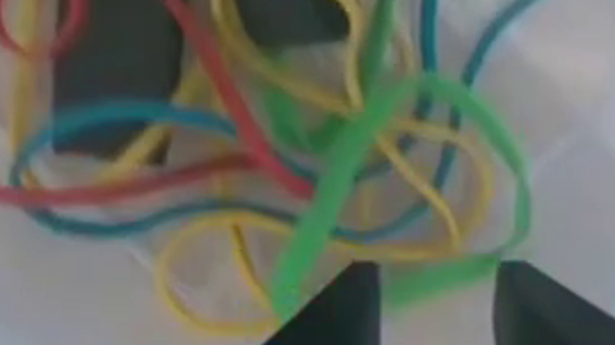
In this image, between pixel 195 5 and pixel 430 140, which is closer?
pixel 195 5

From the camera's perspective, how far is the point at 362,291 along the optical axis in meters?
0.091

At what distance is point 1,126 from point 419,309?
0.100m

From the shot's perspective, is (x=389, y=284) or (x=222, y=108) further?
(x=389, y=284)

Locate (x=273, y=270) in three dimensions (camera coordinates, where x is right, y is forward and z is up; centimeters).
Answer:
(-0.7, 16.2, -2.1)

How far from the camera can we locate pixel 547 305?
8.6cm

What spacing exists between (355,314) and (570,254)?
10.8 cm

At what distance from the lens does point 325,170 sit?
0.150m

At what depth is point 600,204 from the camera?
0.572ft

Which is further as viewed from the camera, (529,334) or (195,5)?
(195,5)

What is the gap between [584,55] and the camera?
0.544 feet

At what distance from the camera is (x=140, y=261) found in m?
0.164

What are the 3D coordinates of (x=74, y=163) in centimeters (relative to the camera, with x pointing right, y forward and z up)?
(-4.5, 14.7, 0.2)

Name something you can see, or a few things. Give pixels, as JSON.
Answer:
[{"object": "rubber bands", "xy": [241, 71]}]

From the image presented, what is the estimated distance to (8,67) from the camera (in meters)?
0.151

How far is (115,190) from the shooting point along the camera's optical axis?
0.146 meters

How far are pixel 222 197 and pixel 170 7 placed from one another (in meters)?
0.041
